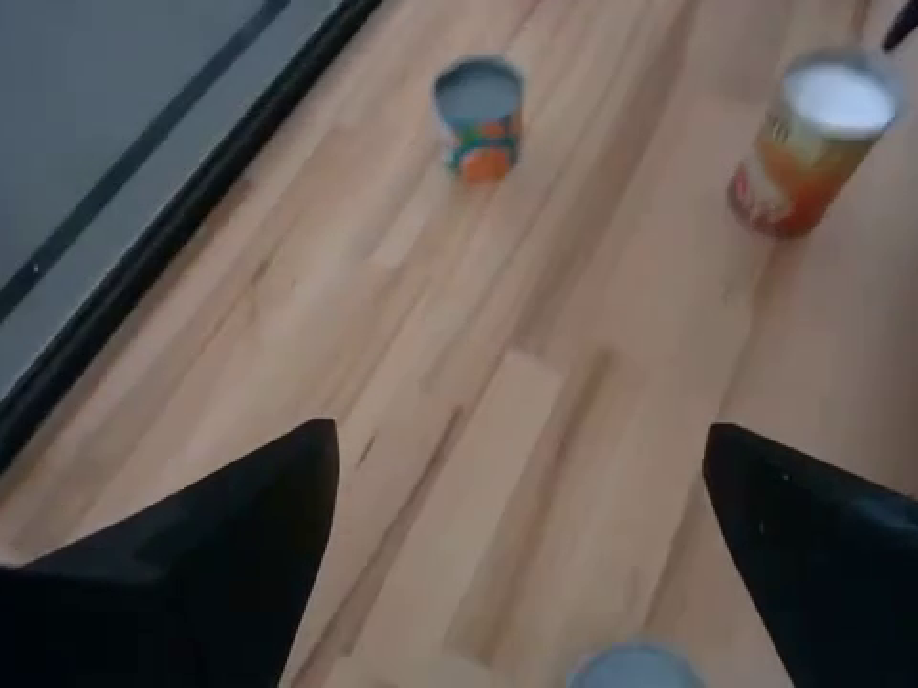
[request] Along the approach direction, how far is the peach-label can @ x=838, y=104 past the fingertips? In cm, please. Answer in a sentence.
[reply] Depth-wise, along the approach, the peach-label can @ x=838, y=104 lies in front of the fingers by 28.5 cm.
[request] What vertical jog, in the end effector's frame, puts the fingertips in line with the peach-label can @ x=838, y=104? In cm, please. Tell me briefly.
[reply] It's 6.8 cm up.
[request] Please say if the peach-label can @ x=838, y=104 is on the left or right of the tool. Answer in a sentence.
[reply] Compared with the jaws, the peach-label can @ x=838, y=104 is off to the right.
